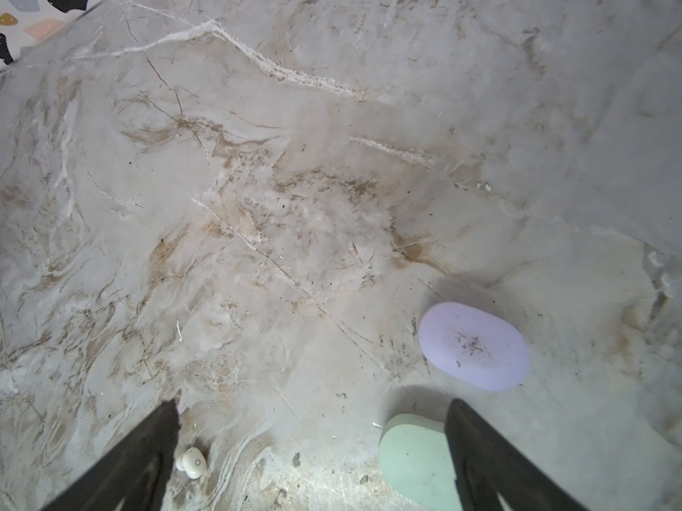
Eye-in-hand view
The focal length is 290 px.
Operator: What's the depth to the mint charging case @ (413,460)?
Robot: Around 0.175 m.
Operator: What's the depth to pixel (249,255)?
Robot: Around 0.244 m.
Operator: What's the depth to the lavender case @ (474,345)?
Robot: Around 0.173 m.
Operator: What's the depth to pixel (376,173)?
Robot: Around 0.226 m.
